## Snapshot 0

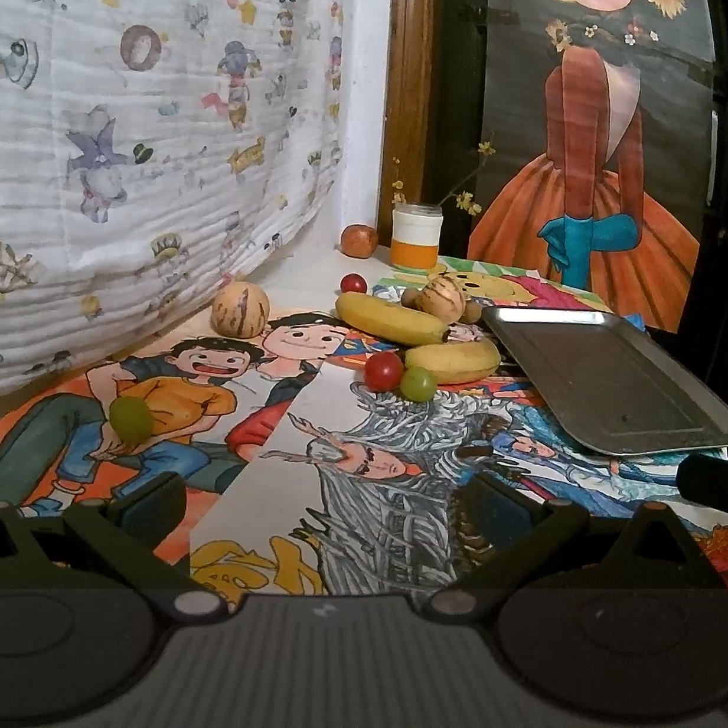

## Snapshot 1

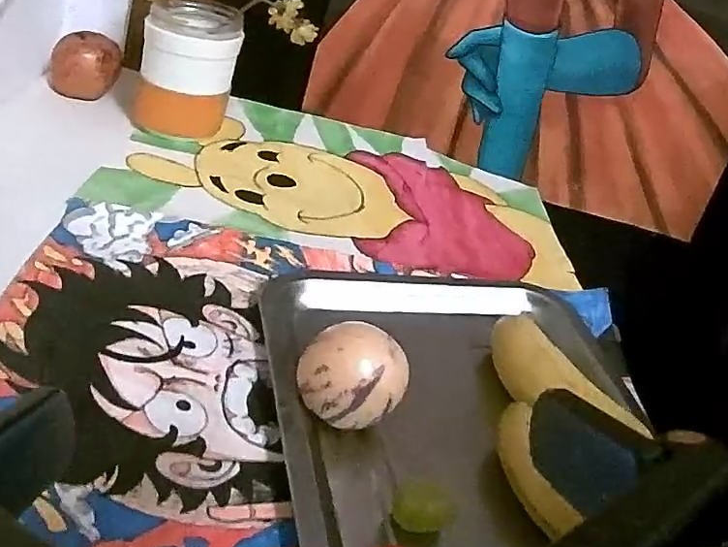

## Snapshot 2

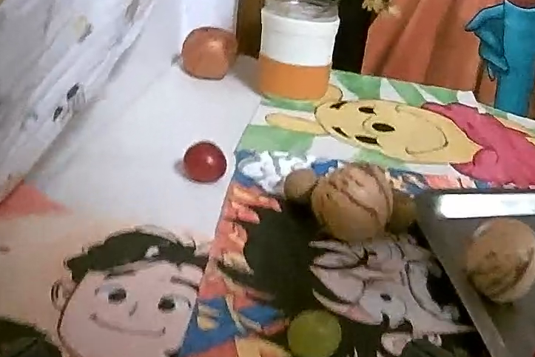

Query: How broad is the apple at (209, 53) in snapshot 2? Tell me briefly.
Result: Width-wise, the apple at (209, 53) in snapshot 2 comes in at 0.062 m.
